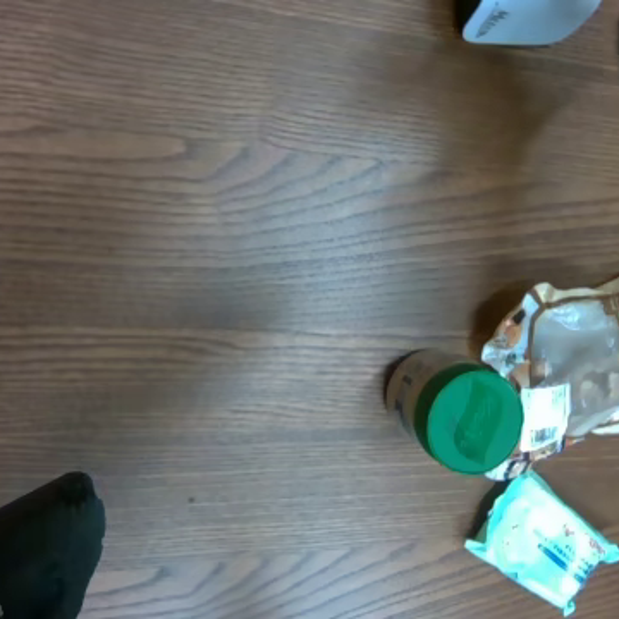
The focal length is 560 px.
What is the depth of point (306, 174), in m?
0.380
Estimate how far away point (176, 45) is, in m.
0.350
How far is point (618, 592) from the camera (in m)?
0.489
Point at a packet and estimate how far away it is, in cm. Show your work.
Position in the image: (539, 542)
Endpoints: (513, 580), (574, 512)
Size in the image = sqrt((574 - 513)^2 + (580 - 512)^2) = 91 px
True size ≈ 7.1 cm
Distance = focal length * true size / size in the image = 560 * 7.1 / 91 = 43.7 cm
